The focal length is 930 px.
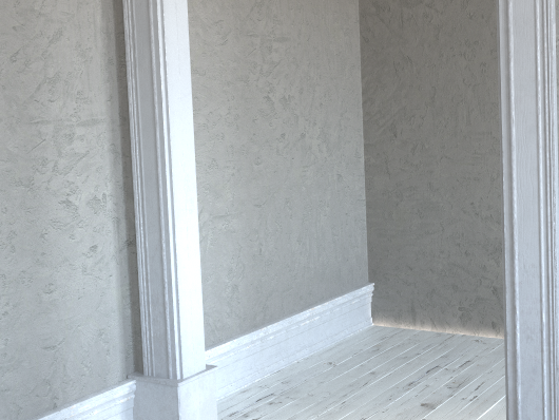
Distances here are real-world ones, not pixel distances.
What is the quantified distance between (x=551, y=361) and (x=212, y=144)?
2.24 m

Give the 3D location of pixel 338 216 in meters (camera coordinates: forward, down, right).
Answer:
(6.03, 0.04, 0.38)

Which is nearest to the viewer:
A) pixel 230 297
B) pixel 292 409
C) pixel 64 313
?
pixel 64 313

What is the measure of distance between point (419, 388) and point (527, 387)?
165 cm

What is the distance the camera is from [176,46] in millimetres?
4184

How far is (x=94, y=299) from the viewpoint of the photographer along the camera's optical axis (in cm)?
421

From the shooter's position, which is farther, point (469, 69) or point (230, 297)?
point (469, 69)

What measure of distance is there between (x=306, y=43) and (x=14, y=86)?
229 cm

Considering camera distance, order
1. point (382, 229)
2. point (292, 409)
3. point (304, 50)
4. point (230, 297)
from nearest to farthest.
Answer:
point (292, 409)
point (230, 297)
point (304, 50)
point (382, 229)

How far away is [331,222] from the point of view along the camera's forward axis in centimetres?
597

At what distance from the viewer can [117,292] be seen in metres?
4.33

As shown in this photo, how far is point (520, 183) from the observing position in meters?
3.29

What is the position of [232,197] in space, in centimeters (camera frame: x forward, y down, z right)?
(506, -7, -25)

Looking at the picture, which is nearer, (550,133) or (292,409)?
(550,133)

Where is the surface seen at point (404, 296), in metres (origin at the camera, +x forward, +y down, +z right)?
(6.26, 0.57, 0.84)

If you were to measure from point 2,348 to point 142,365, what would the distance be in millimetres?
813

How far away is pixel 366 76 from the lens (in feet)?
20.4

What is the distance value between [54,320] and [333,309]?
234cm

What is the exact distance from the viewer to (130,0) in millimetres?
4168

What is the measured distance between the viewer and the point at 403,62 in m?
6.06

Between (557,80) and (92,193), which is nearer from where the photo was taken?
(557,80)

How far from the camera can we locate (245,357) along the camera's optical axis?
516cm

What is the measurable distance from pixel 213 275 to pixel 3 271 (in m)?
1.39
